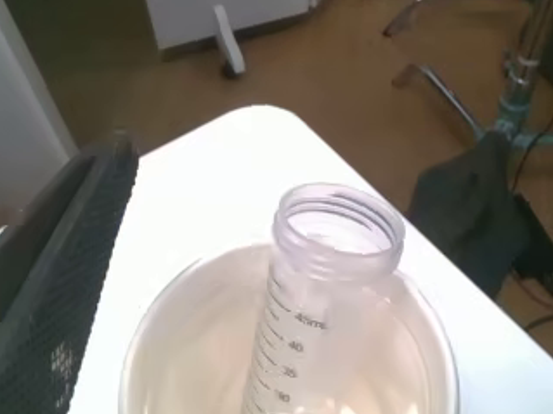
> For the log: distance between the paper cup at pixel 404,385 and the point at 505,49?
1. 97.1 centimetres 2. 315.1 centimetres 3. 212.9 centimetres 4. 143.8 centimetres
4
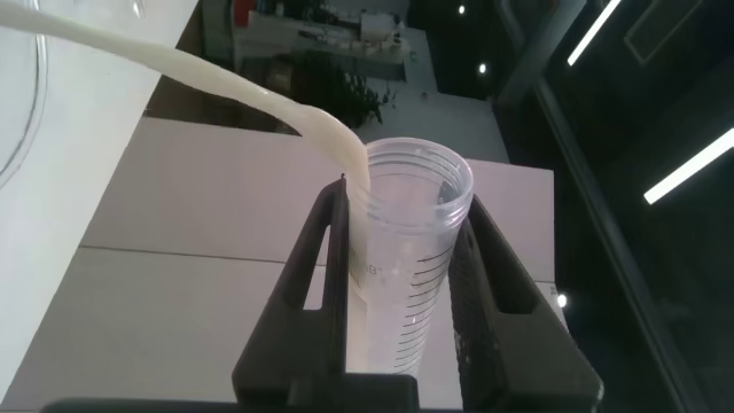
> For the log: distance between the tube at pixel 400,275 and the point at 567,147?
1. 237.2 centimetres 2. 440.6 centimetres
2
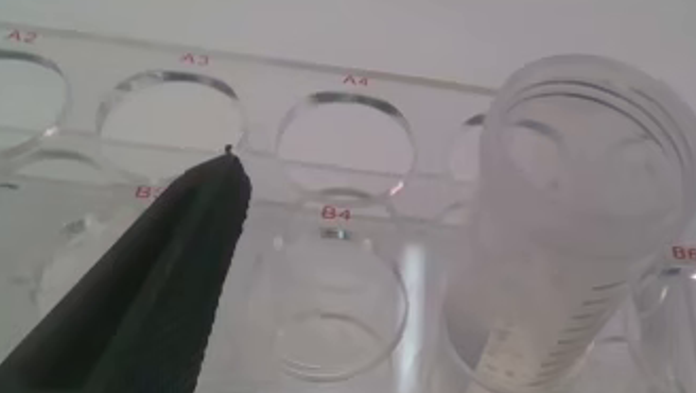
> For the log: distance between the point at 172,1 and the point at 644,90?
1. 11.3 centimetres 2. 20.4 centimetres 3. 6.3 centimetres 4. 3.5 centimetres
2
